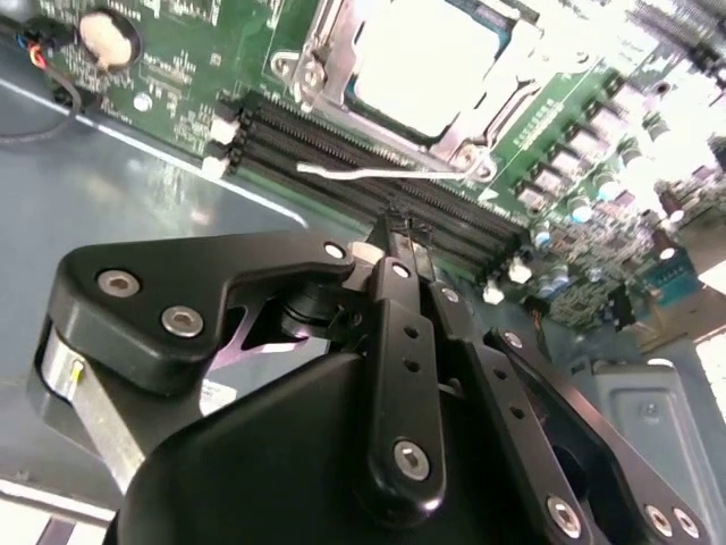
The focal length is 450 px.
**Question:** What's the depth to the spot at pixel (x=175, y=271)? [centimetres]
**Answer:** 8cm

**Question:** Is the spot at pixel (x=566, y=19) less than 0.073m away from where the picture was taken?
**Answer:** no

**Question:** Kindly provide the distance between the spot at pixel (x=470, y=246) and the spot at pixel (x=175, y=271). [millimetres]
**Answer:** 169mm

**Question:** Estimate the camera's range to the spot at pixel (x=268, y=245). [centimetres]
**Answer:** 10cm

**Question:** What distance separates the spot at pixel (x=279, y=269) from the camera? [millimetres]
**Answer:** 97mm

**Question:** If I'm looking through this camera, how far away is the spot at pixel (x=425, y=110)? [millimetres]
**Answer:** 171mm

